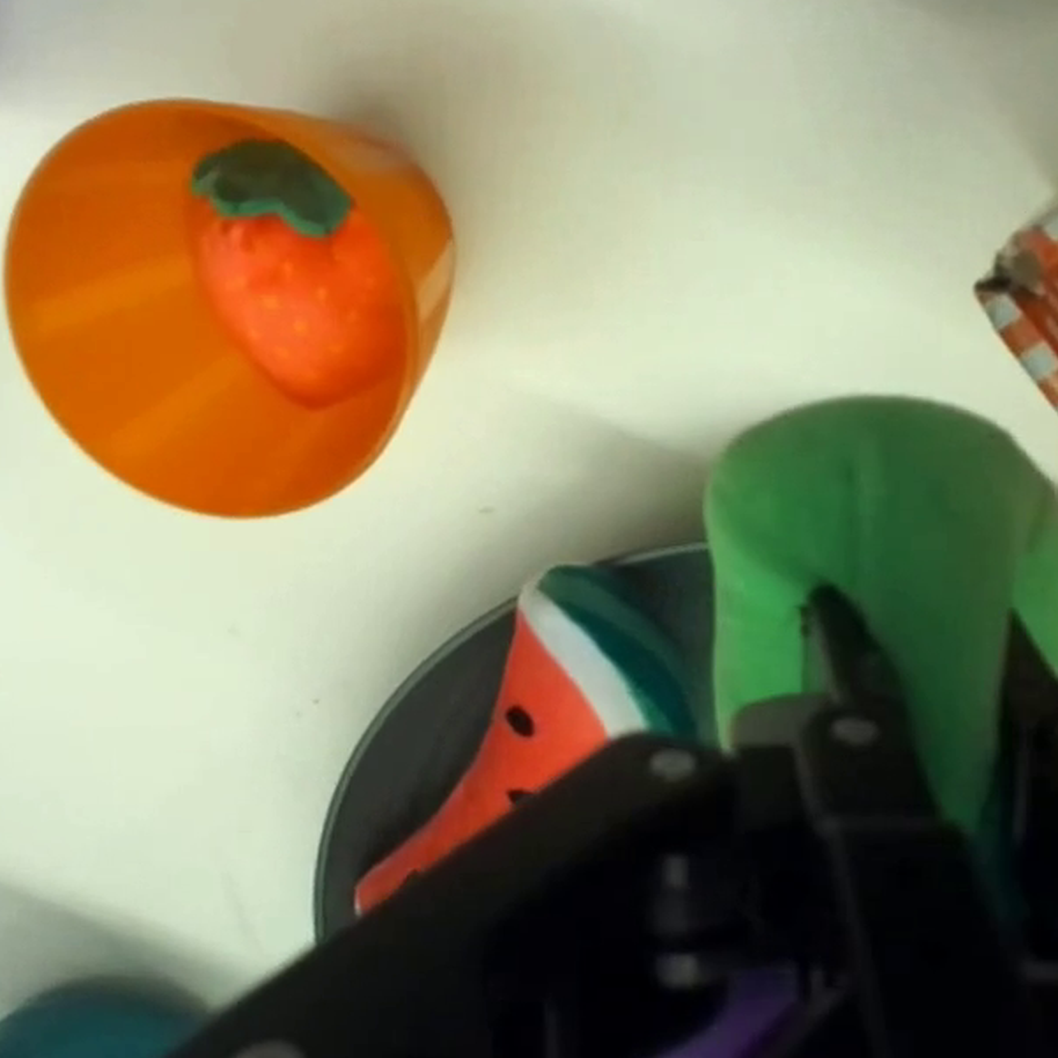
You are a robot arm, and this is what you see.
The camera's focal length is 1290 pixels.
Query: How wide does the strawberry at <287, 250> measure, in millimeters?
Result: 53 millimeters
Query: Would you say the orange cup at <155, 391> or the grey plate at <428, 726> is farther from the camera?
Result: The grey plate
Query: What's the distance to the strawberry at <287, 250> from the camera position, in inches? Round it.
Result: 10 inches
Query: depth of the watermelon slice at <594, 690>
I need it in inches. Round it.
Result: 11 inches
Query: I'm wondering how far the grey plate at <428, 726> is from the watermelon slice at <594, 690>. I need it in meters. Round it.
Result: 0.07 meters
